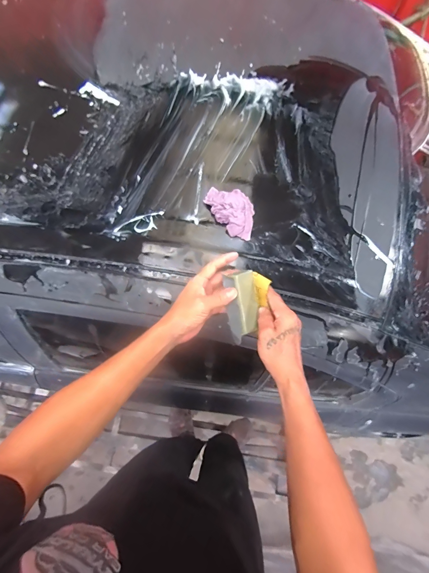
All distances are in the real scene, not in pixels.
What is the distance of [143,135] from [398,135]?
65.9 centimetres

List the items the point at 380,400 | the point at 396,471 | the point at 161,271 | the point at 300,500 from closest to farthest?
the point at 300,500 → the point at 161,271 → the point at 380,400 → the point at 396,471

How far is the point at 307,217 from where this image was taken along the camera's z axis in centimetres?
62.8

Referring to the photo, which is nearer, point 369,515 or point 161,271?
point 161,271

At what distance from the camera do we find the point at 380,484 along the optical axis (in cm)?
157.5

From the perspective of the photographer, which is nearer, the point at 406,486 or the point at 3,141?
the point at 3,141

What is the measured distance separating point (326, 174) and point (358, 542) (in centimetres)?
65.7

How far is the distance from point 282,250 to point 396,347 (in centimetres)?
33.5

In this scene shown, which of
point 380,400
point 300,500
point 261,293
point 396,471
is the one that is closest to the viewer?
point 300,500

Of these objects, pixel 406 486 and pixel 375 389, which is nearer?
pixel 375 389

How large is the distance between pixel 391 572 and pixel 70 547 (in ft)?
6.283

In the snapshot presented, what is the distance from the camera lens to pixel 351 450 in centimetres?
159.9

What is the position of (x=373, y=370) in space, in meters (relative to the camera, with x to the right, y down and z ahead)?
(0.373, 0.197, 0.660)

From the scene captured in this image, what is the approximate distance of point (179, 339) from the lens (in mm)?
442

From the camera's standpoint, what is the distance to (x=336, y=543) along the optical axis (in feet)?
0.972

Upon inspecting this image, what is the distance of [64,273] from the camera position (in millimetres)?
587

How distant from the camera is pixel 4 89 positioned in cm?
147.2

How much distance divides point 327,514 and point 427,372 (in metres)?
0.542

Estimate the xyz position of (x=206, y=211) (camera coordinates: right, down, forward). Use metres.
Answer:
(-0.018, -0.162, 0.612)

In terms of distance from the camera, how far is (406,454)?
5.338 feet

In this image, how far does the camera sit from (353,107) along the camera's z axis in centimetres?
72.9

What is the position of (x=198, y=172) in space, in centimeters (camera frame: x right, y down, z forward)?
(-3.5, -25.7, 63.6)

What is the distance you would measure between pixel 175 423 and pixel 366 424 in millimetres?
773
